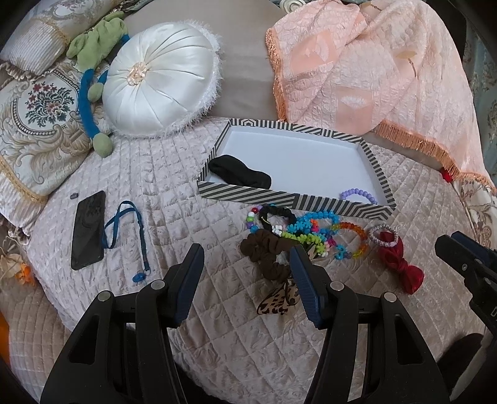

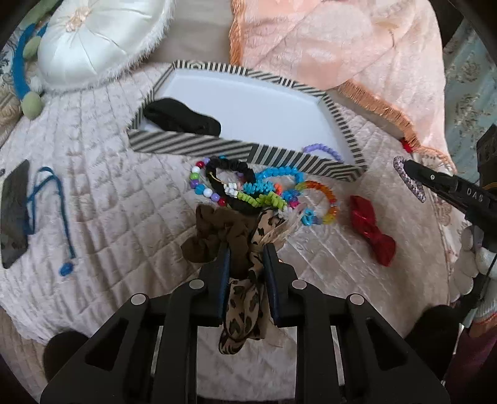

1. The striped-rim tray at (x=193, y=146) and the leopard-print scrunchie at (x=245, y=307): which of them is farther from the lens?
striped-rim tray
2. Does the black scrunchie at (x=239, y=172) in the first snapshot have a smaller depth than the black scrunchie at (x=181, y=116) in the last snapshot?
No
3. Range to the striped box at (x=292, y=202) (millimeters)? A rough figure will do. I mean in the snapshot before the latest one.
275
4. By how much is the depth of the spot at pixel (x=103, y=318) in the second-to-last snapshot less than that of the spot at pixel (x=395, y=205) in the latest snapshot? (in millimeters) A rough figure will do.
234
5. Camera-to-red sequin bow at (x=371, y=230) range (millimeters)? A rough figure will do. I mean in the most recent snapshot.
202
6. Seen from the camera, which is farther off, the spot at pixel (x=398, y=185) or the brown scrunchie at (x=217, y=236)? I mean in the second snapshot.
spot at pixel (x=398, y=185)
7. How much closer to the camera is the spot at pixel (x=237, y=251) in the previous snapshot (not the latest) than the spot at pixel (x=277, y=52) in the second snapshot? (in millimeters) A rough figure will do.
106
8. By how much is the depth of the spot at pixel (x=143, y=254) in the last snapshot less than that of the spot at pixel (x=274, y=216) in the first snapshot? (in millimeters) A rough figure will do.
131
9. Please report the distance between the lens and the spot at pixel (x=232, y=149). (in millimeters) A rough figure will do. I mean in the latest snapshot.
209
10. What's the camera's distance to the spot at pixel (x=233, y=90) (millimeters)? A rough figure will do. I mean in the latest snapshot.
310
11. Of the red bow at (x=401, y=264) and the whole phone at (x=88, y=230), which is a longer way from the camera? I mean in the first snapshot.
whole phone
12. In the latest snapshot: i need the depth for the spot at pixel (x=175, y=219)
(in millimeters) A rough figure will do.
175
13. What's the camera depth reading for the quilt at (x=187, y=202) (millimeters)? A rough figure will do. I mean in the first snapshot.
299
